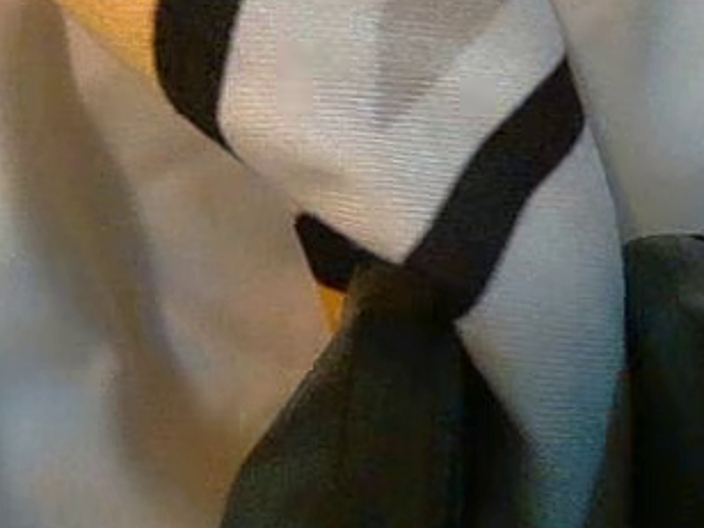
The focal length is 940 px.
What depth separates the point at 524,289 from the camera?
0.07m

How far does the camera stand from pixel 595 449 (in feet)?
0.25

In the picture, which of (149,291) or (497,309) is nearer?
(497,309)

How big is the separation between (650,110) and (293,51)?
1.61 inches

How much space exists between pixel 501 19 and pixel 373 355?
27 millimetres

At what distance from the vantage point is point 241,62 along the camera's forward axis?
0.07 meters

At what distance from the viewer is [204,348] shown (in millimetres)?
114

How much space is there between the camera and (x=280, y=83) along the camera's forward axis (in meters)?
0.07

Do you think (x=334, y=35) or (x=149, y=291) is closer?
(x=334, y=35)

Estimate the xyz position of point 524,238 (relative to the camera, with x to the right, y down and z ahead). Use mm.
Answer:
(13, -2, 70)

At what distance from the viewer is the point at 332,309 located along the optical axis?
4.22 inches

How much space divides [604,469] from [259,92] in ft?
0.13

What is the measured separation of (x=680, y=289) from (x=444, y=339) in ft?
0.06

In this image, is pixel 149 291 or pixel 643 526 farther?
pixel 149 291

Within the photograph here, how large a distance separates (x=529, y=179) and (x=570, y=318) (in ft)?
0.04

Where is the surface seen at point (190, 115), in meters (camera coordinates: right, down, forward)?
(-0.012, -0.012, 0.073)

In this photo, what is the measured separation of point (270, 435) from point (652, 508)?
3.0 centimetres

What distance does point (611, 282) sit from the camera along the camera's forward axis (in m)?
0.07

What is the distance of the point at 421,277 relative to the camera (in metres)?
0.07

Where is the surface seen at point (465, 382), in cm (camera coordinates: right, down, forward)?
(0.9, 0.9, 7.4)

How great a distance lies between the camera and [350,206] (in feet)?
0.23
